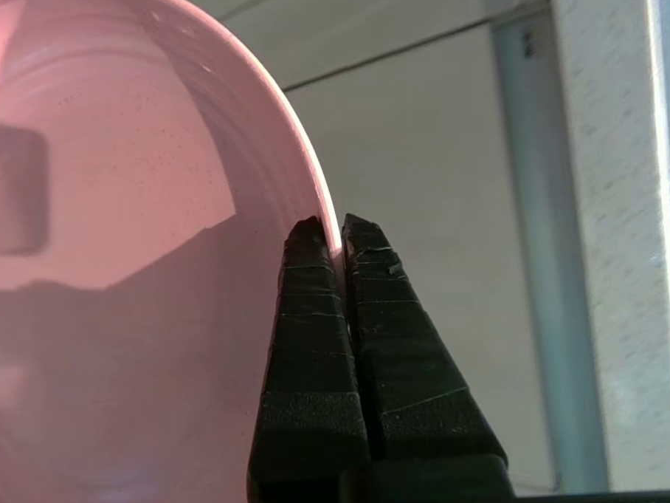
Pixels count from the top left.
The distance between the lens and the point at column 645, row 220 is 25.1 centimetres.
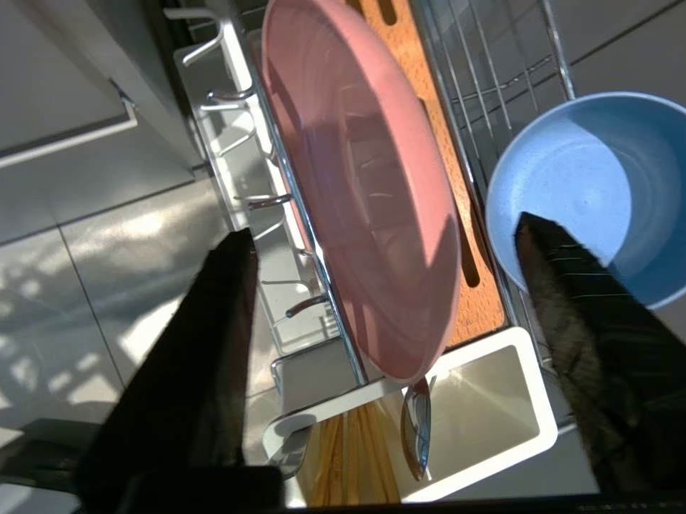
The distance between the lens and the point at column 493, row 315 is 27.0 centimetres.
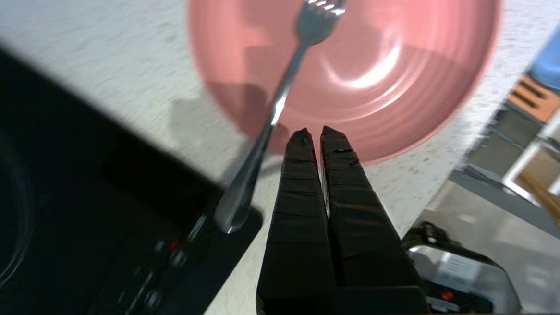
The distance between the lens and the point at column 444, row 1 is 19.6 centimetres.
